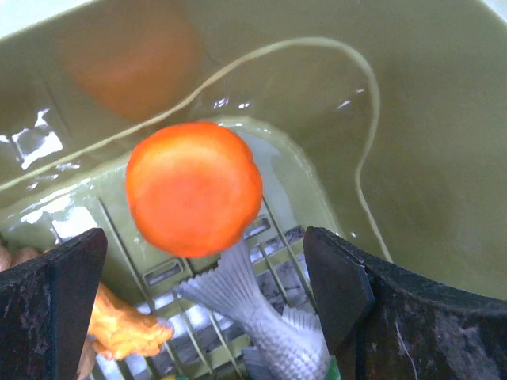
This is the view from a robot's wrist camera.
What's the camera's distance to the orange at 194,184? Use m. 0.162 m
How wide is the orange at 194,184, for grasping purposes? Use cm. 6.6 cm
